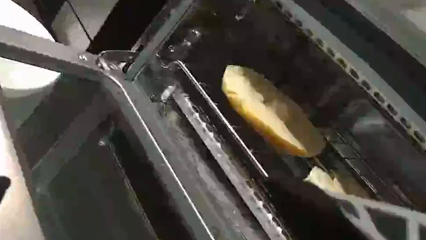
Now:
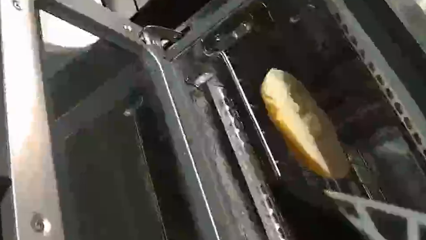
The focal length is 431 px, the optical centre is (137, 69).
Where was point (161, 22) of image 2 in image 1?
[115, 46]
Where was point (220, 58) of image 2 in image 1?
[177, 68]
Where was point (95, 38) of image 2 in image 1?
[54, 75]
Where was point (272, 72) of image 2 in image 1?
[229, 69]
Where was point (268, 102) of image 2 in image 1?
[231, 97]
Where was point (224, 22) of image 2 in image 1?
[174, 32]
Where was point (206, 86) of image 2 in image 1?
[173, 99]
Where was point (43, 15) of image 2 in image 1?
out of view
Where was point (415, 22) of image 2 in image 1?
out of view
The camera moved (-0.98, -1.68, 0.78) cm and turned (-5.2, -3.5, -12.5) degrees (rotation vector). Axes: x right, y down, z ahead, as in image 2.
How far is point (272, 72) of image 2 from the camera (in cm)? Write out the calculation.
Same point in image 1: (229, 69)
Lens distortion: small
Corrected for the turn = (229, 69) rotated by (5.2, 3.5, 12.5) degrees = (259, 53)
Shift in y = 53 - 72 = -19 px
Pixels from centre = 53 - 69 = -16 px
Depth = (focal length · move down - pixels from centre · move ahead) / shift = (431 · (-1.68) - (-16) · 0.78) / (-19) = (-724.08 - (-12.48)) / (-19) = -711.6 / (-19) = 37.5 cm
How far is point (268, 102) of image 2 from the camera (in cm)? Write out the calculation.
Same point in image 1: (231, 97)
Lens distortion: small
Corrected for the turn = (231, 97) rotated by (5.2, 3.5, 12.5) degrees = (254, 81)
Shift in y = 81 - 102 = -21 px
Pixels from centre = 81 - 69 = 12 px
Depth = (focal length · move down - pixels from centre · move ahead) / shift = (431 · (-1.68) - 12 · 0.78) / (-21) = (-724.08 - 9.36) / (-21) = -733.44 / (-21) = 34.9 cm
